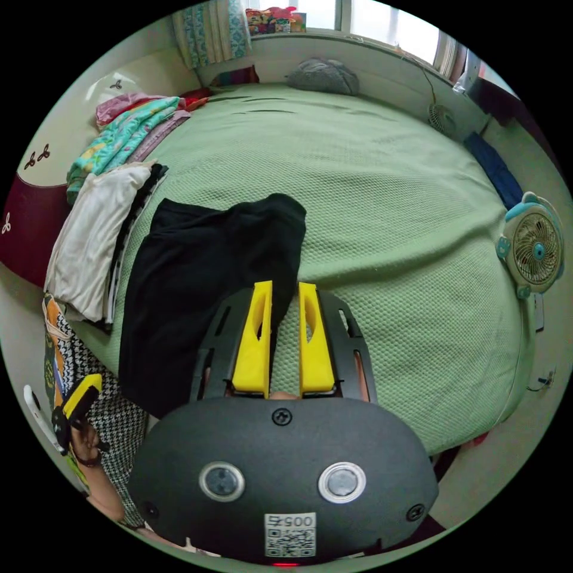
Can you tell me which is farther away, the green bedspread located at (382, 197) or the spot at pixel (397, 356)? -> green bedspread located at (382, 197)
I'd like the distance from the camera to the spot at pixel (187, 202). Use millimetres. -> 252
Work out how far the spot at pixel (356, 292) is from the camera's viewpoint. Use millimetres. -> 211
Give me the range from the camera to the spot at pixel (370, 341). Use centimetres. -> 19
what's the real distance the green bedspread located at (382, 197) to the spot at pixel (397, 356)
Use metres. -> 0.27
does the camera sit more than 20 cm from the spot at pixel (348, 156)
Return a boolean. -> True
